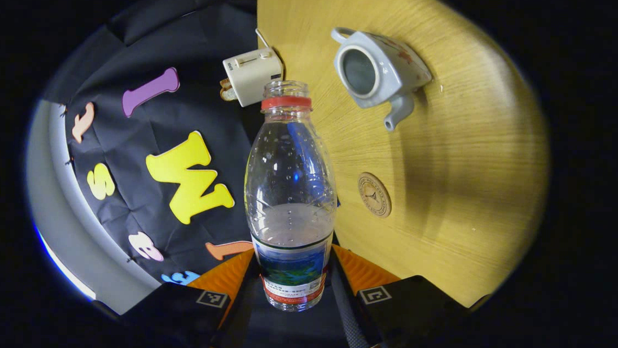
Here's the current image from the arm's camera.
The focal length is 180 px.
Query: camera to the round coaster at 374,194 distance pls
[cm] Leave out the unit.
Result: 34.1
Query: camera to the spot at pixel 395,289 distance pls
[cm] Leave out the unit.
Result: 6.4
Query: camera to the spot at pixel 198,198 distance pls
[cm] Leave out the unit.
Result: 56.1
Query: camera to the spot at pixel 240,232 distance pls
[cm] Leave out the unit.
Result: 62.7
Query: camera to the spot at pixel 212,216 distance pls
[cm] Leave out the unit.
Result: 59.3
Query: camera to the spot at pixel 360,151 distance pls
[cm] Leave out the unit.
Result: 32.5
